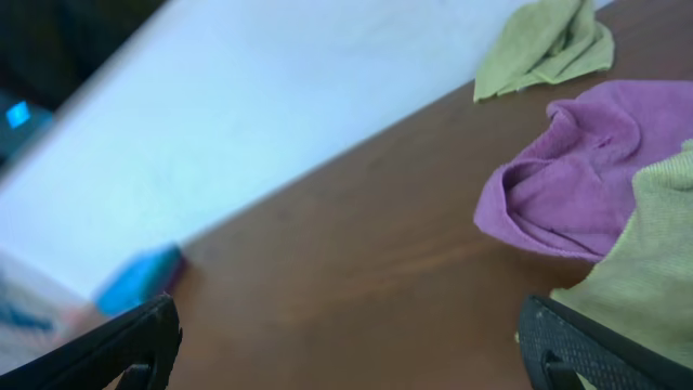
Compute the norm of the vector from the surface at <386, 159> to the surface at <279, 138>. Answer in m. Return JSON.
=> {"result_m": 0.228}
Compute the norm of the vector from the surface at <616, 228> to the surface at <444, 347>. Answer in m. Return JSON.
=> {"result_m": 0.154}
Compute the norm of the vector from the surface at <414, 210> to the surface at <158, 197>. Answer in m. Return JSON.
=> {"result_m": 0.624}
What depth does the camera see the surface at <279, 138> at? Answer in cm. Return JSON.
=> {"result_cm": 67.3}
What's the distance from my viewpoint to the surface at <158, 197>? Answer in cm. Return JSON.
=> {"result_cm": 79.4}
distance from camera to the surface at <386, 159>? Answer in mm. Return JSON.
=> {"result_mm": 556}
